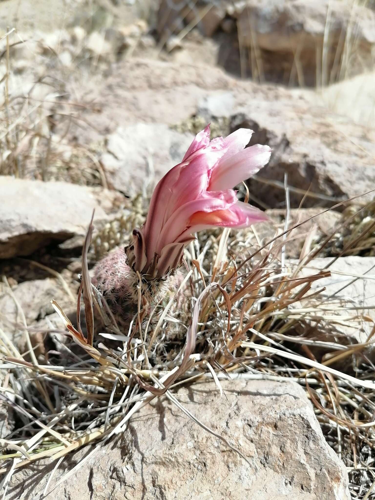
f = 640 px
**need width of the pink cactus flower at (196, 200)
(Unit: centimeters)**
3.7 cm.

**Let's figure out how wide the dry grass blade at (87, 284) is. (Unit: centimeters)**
0.3 cm.

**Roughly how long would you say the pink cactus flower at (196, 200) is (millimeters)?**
71 mm.

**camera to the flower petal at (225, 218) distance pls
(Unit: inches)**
9.3 in.

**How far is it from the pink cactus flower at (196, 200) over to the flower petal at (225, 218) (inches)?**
0.5 in.

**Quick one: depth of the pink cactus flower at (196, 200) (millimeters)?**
240 mm.

